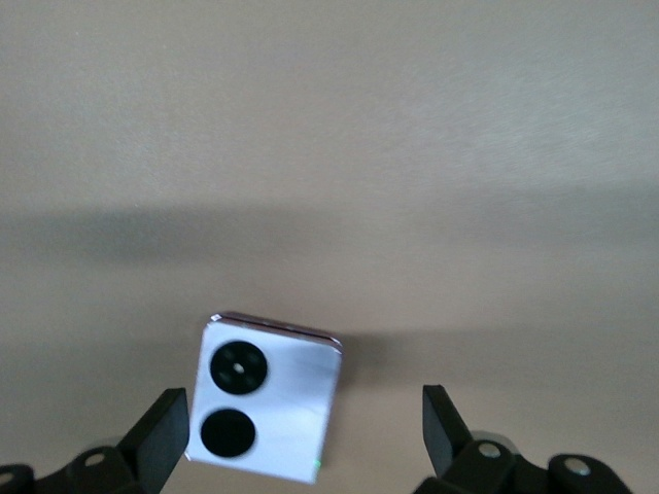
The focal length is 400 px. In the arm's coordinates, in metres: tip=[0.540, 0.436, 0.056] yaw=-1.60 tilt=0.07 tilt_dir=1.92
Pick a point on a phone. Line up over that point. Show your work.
Phone: pixel (266, 373)
Where the gripper would land: (315, 354)
Gap right in the image ≈ -0.026 m
Gap up in the image ≈ -0.010 m
Image right, in the arm's axes = (cos(yaw), sin(yaw)) = (cos(-1.60), sin(-1.60)) = (-0.029, -1.000)
Image up, in the arm's axes = (-sin(yaw), cos(yaw)) = (1.000, -0.029)
Move = gap right × image right + gap up × image up = -0.026 × (-0.029, -1.000) + (-0.010) × (1.000, -0.029) = (-0.009, 0.026) m
Goal = tip + move = (0.540, 0.436) + (-0.009, 0.026) = (0.531, 0.462) m
Distance to move = √((-0.009)² + 0.026²) = 0.028 m
Lined up before the move (within 0.02 m)? 0.028 ≥ 0.02, so no
